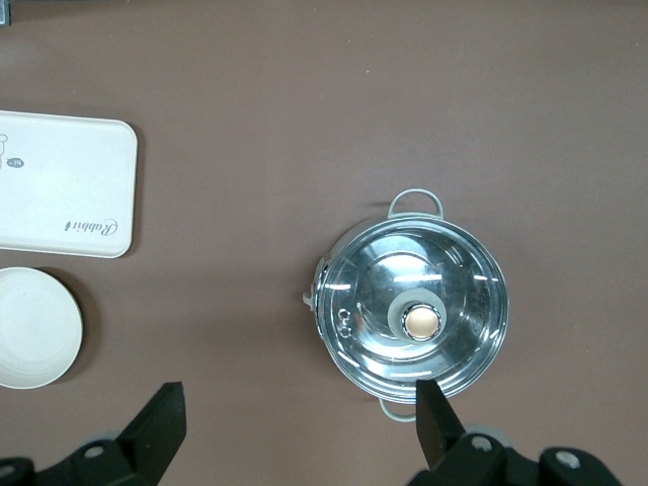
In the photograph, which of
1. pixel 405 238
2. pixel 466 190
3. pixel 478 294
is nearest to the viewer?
pixel 478 294

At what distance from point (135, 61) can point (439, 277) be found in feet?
1.93

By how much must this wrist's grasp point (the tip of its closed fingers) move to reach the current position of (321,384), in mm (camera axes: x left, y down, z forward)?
(-3, 170, 479)

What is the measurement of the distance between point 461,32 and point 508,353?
20.34 inches

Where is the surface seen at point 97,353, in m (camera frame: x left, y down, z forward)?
(0.381, 0.182, 0.647)

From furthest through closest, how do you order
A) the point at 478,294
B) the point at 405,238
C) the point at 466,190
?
the point at 466,190 > the point at 405,238 > the point at 478,294

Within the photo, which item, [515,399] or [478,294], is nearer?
[478,294]

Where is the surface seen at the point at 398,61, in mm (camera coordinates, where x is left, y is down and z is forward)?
(-113, -288, 612)

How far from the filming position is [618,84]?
60.7cm

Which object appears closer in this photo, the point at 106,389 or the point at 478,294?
the point at 478,294

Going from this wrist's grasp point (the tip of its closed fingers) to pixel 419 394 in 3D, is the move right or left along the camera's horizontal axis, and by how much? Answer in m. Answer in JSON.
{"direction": "right", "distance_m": 0.044}

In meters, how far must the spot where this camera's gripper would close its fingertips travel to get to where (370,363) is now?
0.40

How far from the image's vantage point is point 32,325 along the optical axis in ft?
2.09

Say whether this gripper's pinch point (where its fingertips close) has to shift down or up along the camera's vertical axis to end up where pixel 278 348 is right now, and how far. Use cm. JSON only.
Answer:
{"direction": "down", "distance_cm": 11.1}

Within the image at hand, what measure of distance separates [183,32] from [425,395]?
0.67m

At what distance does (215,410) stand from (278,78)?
1.807 feet

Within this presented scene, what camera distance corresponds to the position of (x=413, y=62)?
0.61 meters

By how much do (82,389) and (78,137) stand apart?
41.6 cm

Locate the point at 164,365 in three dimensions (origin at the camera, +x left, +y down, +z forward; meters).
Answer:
(0.268, 0.200, 0.646)

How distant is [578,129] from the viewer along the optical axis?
24.07 inches

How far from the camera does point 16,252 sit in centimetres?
64.0

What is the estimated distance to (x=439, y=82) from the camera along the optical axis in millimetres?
613

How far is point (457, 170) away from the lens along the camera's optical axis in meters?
0.62

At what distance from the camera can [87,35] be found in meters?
0.62

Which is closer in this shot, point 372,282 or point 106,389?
point 372,282

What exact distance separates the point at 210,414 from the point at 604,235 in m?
0.70

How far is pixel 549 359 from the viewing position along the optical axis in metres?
0.63
